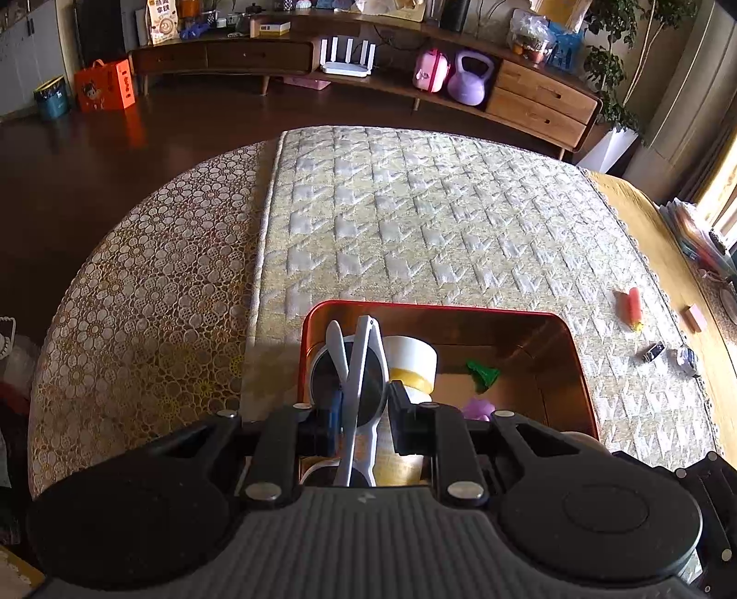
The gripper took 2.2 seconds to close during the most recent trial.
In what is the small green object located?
In the red-rimmed box

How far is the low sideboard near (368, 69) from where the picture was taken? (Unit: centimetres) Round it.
138cm

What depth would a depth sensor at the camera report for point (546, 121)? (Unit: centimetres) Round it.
127cm

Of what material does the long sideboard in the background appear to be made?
Wood

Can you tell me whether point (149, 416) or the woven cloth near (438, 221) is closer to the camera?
point (149, 416)

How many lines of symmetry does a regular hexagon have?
A regular hexagon has six lines of symmetry.

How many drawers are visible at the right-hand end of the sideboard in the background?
There are two drawers at the right-hand end of the sideboard.

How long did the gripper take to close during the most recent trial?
The gripper took 2.2 seconds to close.

